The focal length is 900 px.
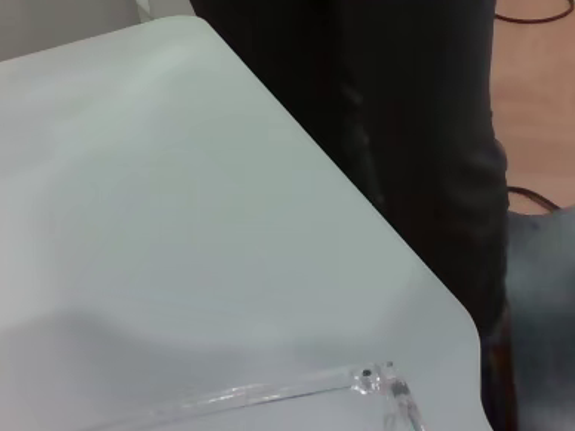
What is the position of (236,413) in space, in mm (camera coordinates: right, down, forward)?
(-19, 74, 341)

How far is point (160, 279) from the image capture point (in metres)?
0.41

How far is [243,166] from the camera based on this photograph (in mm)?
481

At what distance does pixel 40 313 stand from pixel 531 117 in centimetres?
158.3

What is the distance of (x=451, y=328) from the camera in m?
0.37

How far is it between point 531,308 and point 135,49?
30.91 inches

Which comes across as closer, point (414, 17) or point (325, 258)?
point (325, 258)

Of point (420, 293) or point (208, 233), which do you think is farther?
point (208, 233)

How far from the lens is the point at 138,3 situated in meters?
1.69

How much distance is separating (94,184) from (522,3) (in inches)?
78.21

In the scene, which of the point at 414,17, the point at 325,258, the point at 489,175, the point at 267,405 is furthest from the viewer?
the point at 489,175

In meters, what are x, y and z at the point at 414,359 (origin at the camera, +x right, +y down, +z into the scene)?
(0.048, 0.055, 0.355)

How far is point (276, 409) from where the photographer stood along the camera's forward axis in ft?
1.12

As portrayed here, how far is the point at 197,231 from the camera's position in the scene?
1.438 feet

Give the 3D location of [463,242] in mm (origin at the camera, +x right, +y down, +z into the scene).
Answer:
(190, 29, 998)

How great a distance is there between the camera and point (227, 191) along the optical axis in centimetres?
46.3

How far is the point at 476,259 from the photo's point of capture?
1.02m

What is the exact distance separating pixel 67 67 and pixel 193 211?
0.696 feet

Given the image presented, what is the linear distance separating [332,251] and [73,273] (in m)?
0.12

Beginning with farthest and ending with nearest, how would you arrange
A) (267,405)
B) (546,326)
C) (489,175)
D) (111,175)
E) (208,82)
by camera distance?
(546,326) → (489,175) → (208,82) → (111,175) → (267,405)

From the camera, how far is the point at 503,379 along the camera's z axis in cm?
114.2

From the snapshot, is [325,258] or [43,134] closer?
[325,258]

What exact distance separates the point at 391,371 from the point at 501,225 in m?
0.70
